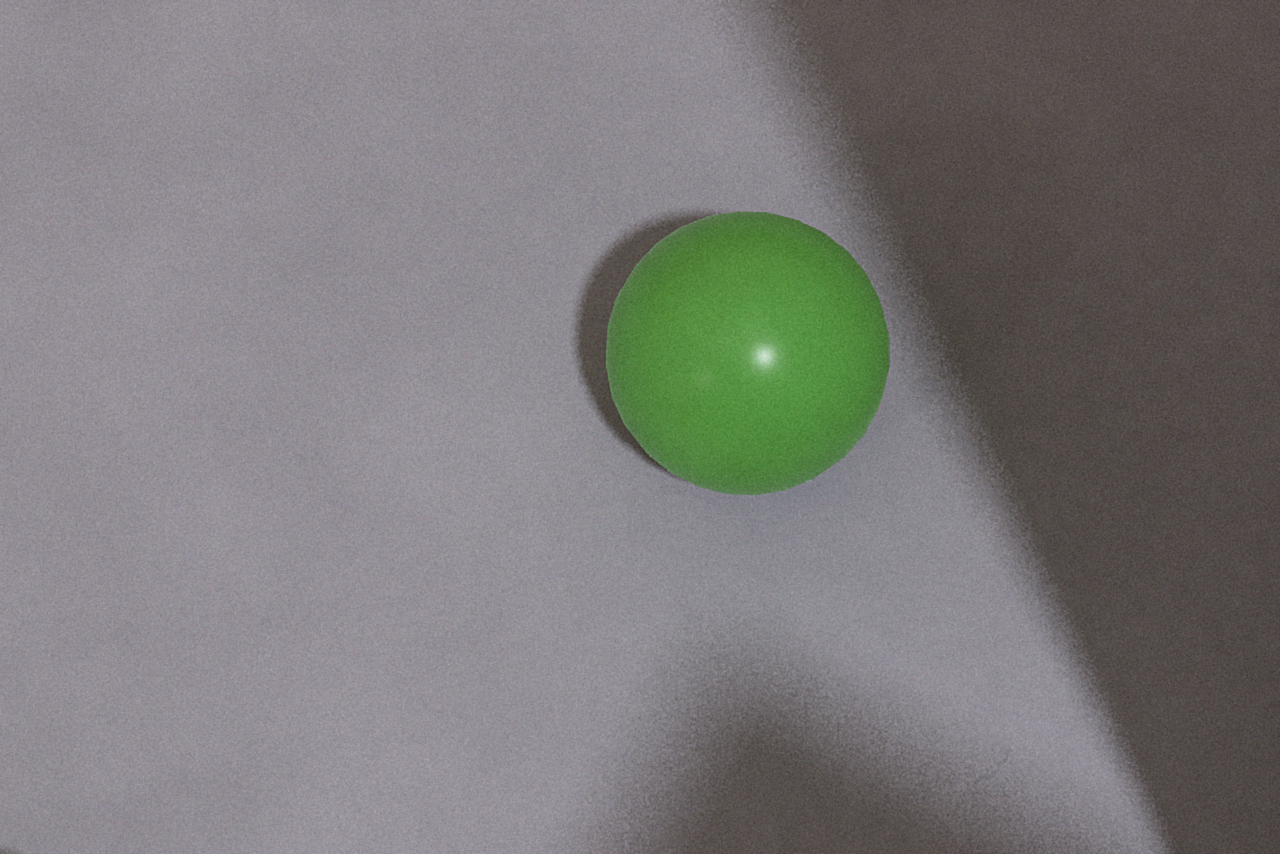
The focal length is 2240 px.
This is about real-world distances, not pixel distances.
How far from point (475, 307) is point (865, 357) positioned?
6.7 cm

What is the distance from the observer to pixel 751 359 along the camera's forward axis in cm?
29.4

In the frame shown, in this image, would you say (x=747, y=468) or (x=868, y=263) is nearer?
(x=747, y=468)

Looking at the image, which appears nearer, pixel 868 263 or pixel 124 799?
pixel 124 799

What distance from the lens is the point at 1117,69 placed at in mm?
353

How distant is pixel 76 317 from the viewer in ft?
1.106

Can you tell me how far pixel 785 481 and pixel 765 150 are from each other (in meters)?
0.065

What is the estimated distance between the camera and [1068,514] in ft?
1.072

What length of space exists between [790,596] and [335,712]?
2.63 inches

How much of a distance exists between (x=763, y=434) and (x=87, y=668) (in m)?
0.103

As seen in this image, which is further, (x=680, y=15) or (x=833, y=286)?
(x=680, y=15)

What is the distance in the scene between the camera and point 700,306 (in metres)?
0.296

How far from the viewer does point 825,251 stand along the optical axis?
303 millimetres

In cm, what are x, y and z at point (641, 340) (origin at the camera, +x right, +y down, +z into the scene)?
(0.0, -1.2, 30.1)

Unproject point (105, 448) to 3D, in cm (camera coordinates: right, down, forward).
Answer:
(-7.9, 0.3, 33.0)

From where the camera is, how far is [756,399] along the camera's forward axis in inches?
11.62

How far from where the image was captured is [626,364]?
0.996 ft
